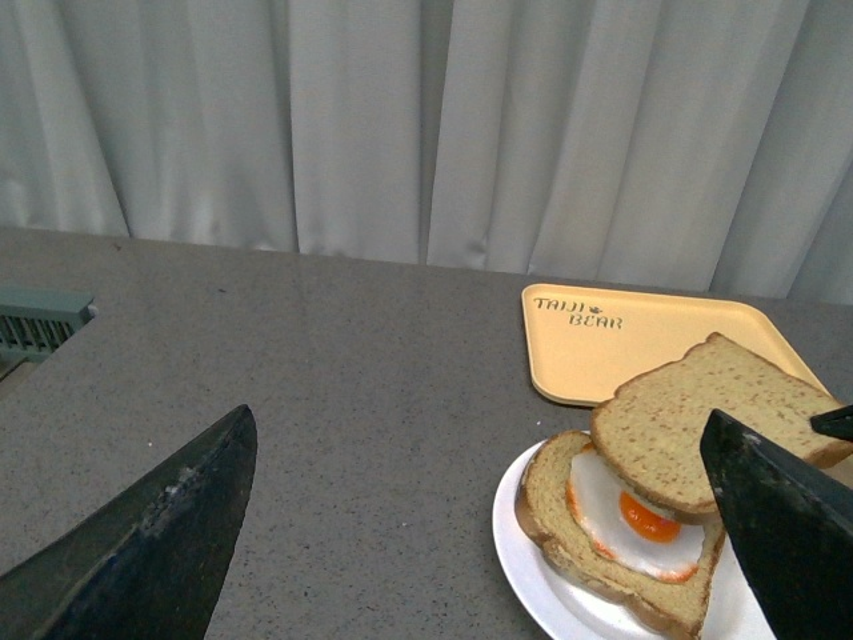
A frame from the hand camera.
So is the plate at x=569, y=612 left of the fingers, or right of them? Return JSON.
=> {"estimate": "right"}
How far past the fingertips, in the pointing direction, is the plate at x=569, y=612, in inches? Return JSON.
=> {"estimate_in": 4.5}
